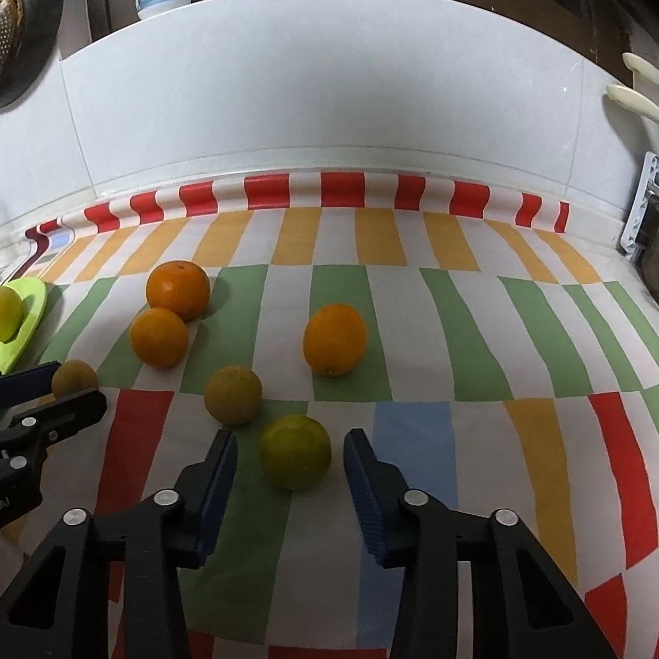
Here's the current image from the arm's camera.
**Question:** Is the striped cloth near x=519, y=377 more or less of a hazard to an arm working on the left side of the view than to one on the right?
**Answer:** Less.

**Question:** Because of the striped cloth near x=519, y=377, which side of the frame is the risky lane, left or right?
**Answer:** Right.

